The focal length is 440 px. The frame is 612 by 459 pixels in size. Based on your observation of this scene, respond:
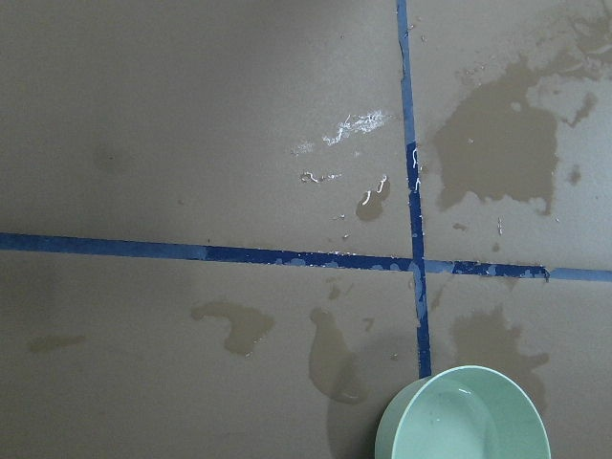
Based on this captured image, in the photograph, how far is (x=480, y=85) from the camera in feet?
1.305

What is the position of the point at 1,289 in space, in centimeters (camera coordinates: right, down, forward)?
(-17.3, 3.2, 25.1)

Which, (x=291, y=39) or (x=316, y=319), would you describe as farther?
(x=291, y=39)

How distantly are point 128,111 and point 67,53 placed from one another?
2.12 inches

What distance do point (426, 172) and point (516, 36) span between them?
188 millimetres

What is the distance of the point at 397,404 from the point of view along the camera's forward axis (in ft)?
0.947

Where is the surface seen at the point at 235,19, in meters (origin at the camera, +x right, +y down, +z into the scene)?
(-0.053, -0.160, 0.334)

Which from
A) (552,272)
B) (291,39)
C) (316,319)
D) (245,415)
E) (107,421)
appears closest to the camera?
(107,421)

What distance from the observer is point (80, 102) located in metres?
0.286

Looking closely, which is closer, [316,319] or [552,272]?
[316,319]

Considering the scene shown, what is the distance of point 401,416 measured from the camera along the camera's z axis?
0.266 m

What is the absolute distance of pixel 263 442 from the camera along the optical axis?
279 mm

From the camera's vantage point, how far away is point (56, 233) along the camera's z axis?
0.874 feet

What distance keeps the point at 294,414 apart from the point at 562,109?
373 millimetres

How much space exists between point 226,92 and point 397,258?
17.5 cm

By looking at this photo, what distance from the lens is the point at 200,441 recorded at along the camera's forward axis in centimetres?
26.8

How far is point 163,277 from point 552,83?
0.398 meters

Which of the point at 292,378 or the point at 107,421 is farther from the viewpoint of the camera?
the point at 292,378

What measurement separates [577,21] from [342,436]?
47.1 centimetres

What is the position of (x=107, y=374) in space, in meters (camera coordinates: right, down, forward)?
(-0.116, 0.083, 0.259)

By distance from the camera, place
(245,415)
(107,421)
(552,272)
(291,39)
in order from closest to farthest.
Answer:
(107,421) < (245,415) < (291,39) < (552,272)

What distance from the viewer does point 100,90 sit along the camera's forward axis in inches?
11.50

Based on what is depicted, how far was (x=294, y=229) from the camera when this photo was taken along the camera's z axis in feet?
1.030
